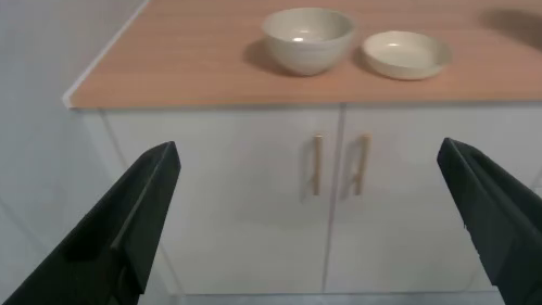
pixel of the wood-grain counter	[188, 55]
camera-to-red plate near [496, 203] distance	no red plate in view
